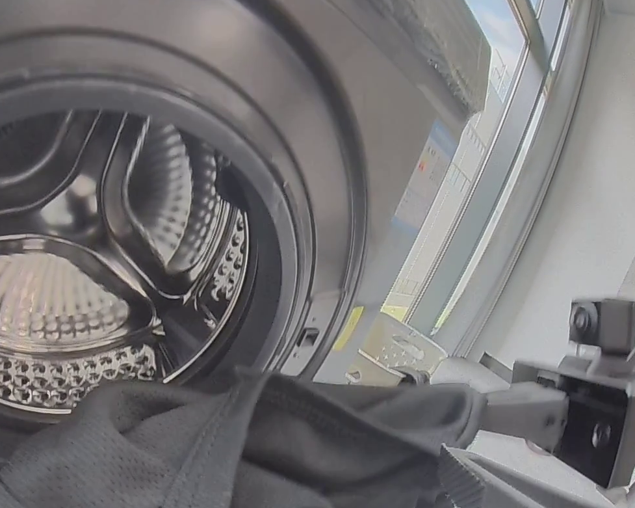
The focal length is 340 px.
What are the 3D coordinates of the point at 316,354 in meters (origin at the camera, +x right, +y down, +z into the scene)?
(0.000, 0.108, 0.358)

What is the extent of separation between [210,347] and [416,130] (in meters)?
0.31

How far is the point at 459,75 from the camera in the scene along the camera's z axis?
11.93 inches

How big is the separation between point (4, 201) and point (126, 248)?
187 mm

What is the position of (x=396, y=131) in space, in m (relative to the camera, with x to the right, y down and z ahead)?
(0.070, -0.107, 0.290)

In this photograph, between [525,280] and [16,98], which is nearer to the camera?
[16,98]

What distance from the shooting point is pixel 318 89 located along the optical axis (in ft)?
0.74

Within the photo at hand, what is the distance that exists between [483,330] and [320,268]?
227.1cm

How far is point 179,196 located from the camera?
0.51m

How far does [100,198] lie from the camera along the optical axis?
403 millimetres

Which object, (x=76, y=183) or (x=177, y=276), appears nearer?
(x=76, y=183)

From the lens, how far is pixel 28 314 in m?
0.37

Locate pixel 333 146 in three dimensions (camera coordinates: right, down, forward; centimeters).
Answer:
(1.3, -8.2, 25.8)

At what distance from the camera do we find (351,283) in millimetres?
346

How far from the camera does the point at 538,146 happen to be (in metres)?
1.91

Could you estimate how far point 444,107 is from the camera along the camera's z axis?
1.054 feet

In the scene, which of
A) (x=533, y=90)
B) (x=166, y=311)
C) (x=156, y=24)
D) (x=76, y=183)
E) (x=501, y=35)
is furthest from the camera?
(x=533, y=90)

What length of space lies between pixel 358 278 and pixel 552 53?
2463 millimetres

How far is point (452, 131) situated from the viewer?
350 mm

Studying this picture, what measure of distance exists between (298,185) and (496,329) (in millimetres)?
2348

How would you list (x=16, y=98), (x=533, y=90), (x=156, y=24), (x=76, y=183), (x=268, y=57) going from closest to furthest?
(x=16, y=98) < (x=156, y=24) < (x=268, y=57) < (x=76, y=183) < (x=533, y=90)

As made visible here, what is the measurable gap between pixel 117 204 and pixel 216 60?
1.100ft

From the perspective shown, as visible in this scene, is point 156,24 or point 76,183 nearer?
point 156,24
